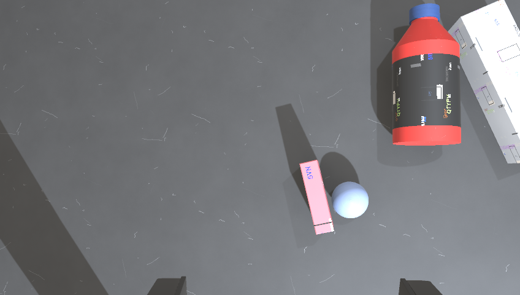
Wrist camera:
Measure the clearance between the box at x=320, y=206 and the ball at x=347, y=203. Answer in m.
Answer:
0.004
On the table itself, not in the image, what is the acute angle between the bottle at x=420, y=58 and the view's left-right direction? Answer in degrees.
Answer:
89
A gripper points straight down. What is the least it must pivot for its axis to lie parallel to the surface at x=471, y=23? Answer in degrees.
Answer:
90
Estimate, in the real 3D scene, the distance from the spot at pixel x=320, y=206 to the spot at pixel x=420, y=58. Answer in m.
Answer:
0.176
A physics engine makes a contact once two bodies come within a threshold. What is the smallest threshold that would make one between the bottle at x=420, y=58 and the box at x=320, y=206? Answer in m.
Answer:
0.081
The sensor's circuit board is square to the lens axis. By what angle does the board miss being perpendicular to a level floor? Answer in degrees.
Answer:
79
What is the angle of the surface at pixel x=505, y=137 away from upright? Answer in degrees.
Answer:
0
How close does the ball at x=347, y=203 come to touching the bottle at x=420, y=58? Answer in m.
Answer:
0.056
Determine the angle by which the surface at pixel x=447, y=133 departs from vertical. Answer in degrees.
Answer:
68
